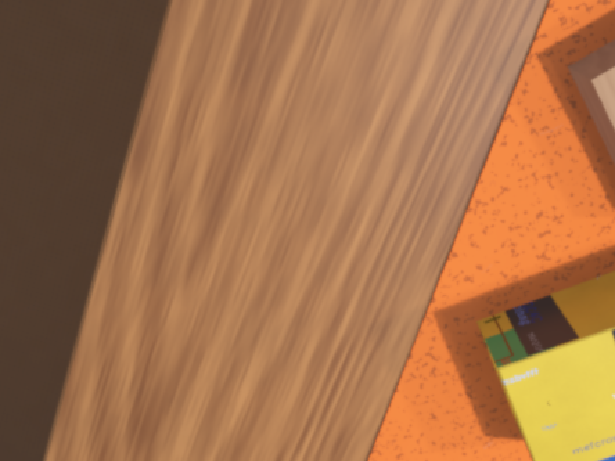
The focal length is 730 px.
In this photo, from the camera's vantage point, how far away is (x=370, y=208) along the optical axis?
1.199 ft

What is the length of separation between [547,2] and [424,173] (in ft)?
0.312

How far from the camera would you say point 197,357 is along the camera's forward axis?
15.73 inches

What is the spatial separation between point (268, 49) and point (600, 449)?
257 millimetres

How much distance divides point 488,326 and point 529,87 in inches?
4.88

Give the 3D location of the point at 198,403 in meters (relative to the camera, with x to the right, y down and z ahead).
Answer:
(-0.062, 0.099, 0.412)

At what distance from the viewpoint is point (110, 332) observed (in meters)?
0.392

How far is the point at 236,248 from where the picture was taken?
14.70 inches

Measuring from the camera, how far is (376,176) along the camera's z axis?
0.359 meters

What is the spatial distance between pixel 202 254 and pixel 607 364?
0.205m

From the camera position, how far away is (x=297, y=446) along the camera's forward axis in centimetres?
42.5

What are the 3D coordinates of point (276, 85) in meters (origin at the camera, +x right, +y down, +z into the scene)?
(-0.015, -0.068, 0.340)

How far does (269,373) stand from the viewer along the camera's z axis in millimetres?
404

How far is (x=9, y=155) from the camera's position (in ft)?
3.540

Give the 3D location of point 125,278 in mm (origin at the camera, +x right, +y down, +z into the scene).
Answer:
(-96, 25, 379)

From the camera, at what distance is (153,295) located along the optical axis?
38.4 cm
